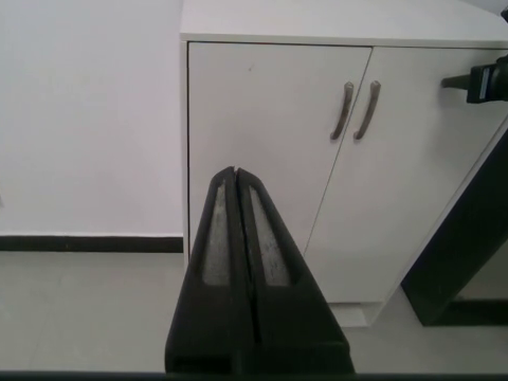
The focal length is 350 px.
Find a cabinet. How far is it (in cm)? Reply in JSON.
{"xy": [272, 126], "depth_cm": 51.8}
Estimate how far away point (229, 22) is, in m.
0.45
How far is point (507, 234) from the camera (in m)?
0.70
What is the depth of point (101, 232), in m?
1.07
